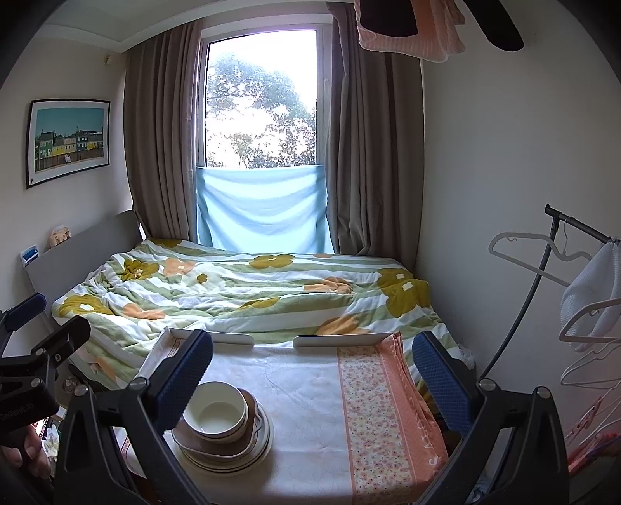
greater camera distance (the orange patterned cloth at x=380, y=407, pixel x=316, y=446): orange patterned cloth at x=380, y=407
estimated depth of the table at x=306, y=388 (metres): 0.478
distance from the table at x=306, y=388 to the orange patterned cloth at x=380, y=407 (metres): 0.169
